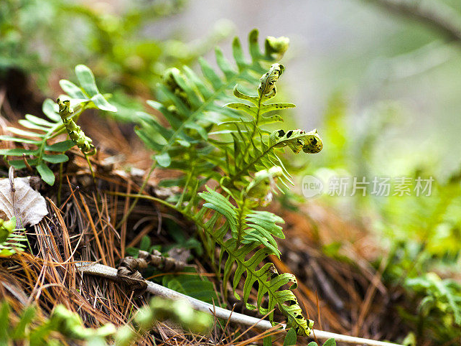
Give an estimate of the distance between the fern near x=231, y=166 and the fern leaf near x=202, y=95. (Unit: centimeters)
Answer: About 5.1 centimeters.
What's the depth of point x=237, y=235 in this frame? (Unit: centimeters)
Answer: Close to 21.5 centimeters.
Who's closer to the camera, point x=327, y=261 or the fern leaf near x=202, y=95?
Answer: The fern leaf near x=202, y=95, I think.
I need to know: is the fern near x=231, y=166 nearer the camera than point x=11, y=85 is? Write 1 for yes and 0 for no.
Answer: 1
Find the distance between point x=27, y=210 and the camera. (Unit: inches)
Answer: 8.8 inches, roughly.
